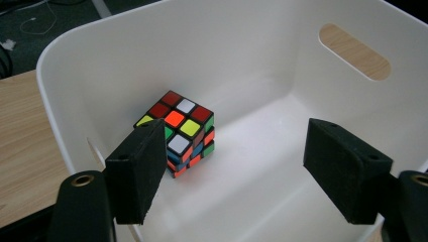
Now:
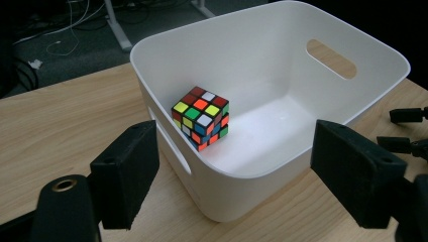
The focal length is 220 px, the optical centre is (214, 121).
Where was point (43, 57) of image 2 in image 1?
[17, 37]
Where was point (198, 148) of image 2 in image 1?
[174, 175]
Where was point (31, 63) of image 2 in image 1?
[3, 43]
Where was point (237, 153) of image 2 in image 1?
[226, 177]
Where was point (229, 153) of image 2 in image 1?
[216, 178]
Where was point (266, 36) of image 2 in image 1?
[266, 19]
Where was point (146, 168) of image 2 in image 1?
on the gripper
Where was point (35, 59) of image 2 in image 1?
[8, 39]
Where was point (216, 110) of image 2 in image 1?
[196, 127]
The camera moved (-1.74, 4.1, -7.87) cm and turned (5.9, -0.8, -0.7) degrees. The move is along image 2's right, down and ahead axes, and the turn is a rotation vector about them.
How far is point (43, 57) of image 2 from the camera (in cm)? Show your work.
In image 1: (17, 37)
Lens distortion: small
Corrected for the turn = (17, 37) rotated by (-5.9, 0.8, 0.7) degrees = (30, 61)
Parallax in x = 30 - 43 = -13 px
Pixels from centre = 30 - 214 = -184 px
Depth = (focal length * move right - pixels from centre * move ahead) / parallax = (220 * (-1.74) - (-184) * (-7.87)) / (-13) = (-382.8 - 1448.08) / (-13) = -1830.88 / (-13) = 140.8 cm
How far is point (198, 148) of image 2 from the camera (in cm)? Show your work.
In image 1: (174, 175)
Lens distortion: small
Corrected for the turn = (174, 175) rotated by (-5.9, 0.8, 0.7) degrees = (175, 199)
Parallax in y = 199 - 148 = 51 px
Pixels from centre = 199 - 121 = 78 px
Depth = (focal length * move down - pixels from centre * move ahead) / parallax = (220 * 4.1 - 78 * (-7.87)) / 51 = (902 - (-613.86)) / 51 = 1515.86 / 51 = 29.7 cm
